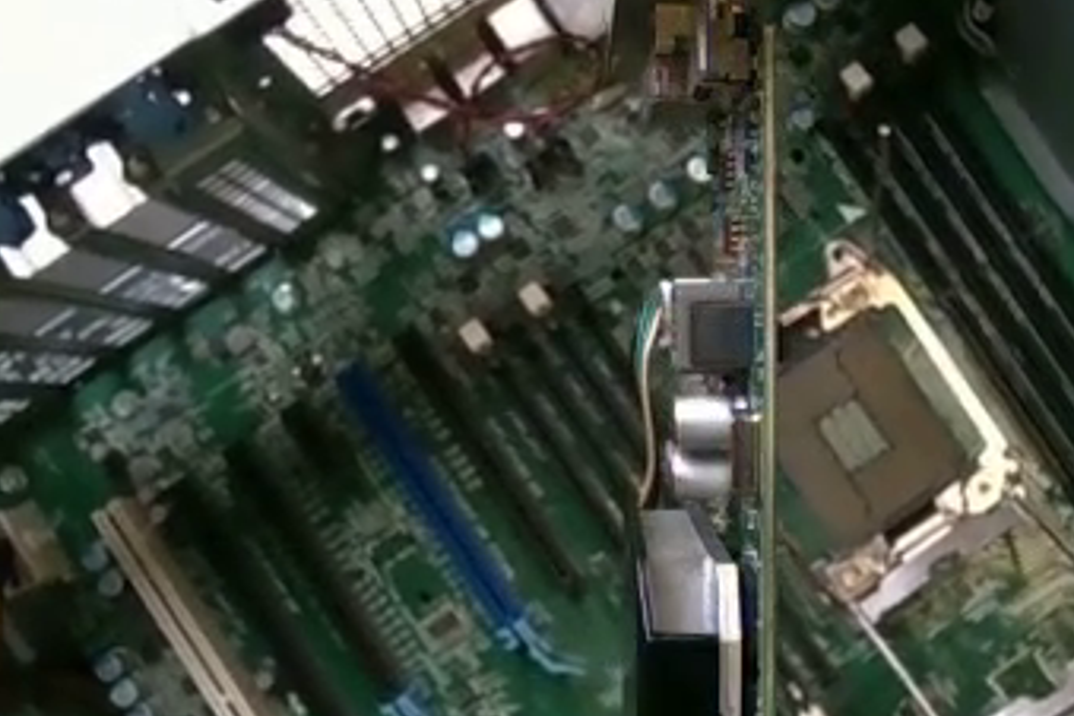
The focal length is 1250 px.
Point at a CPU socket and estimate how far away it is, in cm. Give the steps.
Location: (898, 467)
Edge pixels: (787, 315), (947, 555)
Apparent size = sqrt((947 - 787)^2 + (555 - 315)^2) = 288 px
Actual size ≈ 8.6 cm
Depth = focal length * actual size / apparent size = 1250 * 8.6 / 288 = 37.3 cm
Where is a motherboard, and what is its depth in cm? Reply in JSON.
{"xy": [327, 517], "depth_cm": 38.0}
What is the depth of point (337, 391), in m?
0.38
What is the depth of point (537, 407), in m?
0.38
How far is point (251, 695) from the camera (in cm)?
37.0
